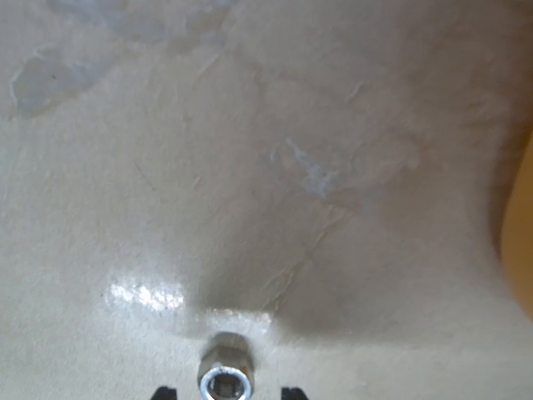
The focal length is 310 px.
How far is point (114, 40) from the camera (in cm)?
8.5
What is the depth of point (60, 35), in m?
0.085
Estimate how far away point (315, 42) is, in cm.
8.2
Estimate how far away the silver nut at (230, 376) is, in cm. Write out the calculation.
Physical size: about 1.9 cm
Opposite edges: (198, 376), (251, 376)
Size in the image = 251 - 198 = 53 px
Depth = focal length * physical size / size in the image = 310 * 1.9 / 53 = 11.1 cm
